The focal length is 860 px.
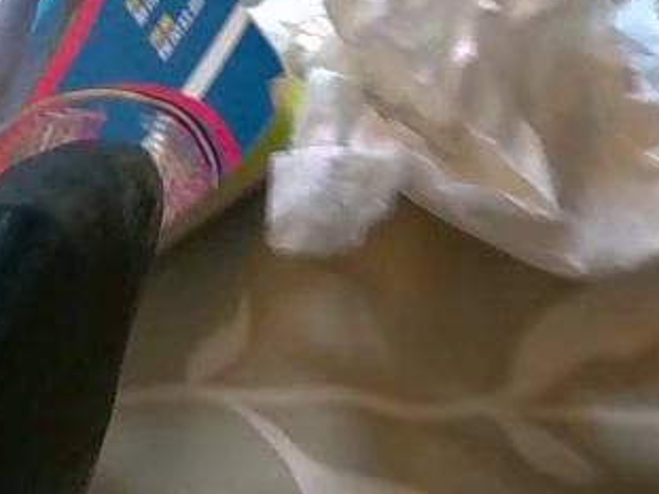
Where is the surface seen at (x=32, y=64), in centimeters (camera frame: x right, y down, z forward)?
(-5.9, -3.7, 17.4)

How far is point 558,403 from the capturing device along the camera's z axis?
0.523 ft

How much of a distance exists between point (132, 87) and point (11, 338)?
11.1cm

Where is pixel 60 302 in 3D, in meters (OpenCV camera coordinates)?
(-0.021, 0.004, 0.072)

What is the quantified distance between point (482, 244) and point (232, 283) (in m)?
0.050

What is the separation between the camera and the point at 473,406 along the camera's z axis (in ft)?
0.531

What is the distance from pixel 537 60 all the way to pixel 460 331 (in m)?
0.054

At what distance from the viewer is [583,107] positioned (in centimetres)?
15.0

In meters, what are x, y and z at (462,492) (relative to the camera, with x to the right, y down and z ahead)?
(0.025, 0.046, 0.161)

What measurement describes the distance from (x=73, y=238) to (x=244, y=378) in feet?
0.322

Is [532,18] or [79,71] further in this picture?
[79,71]

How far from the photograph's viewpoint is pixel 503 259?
165mm

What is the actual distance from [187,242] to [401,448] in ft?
0.189

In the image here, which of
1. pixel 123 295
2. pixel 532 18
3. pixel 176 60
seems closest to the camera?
pixel 123 295

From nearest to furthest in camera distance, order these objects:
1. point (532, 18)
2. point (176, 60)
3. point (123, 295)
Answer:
point (123, 295) < point (532, 18) < point (176, 60)

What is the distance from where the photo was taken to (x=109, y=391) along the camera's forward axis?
8.8 cm

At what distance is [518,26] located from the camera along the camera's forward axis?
0.142 meters

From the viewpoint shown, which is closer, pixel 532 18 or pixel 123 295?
pixel 123 295

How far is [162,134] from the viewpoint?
0.540 feet

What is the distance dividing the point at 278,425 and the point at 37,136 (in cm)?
7.2

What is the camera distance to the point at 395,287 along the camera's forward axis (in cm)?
16.7

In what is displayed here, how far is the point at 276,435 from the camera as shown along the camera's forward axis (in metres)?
0.167

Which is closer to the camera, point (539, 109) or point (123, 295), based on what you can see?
point (123, 295)
